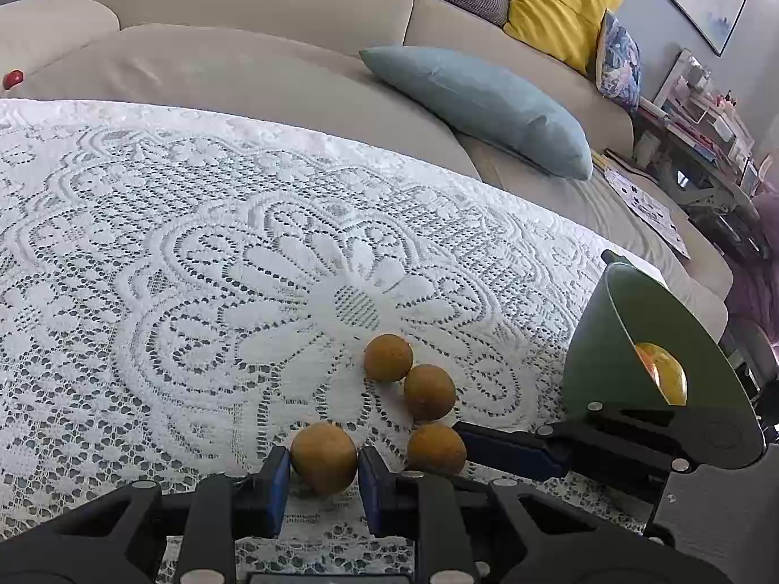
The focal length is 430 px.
Facing the lens head-on, would the green bowl at pixel [631, 308] be off to your left or right? Answer in JSON.
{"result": "left"}
Placing ten identical items end to end, which would make the shorter row: ten of the light blue cushion at pixel [479, 98] or the yellow pear-like fruit at pixel [324, 457]? Answer in JSON.
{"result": "the yellow pear-like fruit"}
Which way, left or right, should the robot turn its wrist to bring the green bowl at pixel [631, 308] to the middle of the picture? Answer in JSON.
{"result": "right"}
Is the statement that the yellow pear-like fruit at pixel [324, 457] outsizes the light blue cushion at pixel [479, 98] in real life untrue? Answer in JSON.
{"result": "yes"}
